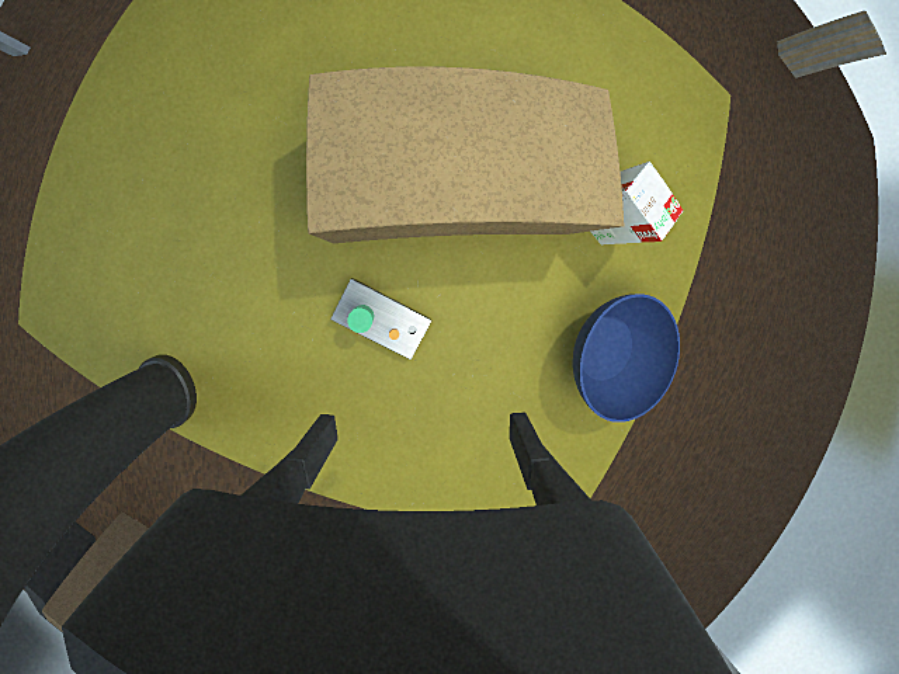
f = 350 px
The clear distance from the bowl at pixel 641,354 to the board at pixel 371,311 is 15 cm.
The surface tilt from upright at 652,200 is 90 deg.
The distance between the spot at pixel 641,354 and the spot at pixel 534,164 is 29 cm.
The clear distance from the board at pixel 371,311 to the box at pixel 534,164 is 4 cm.
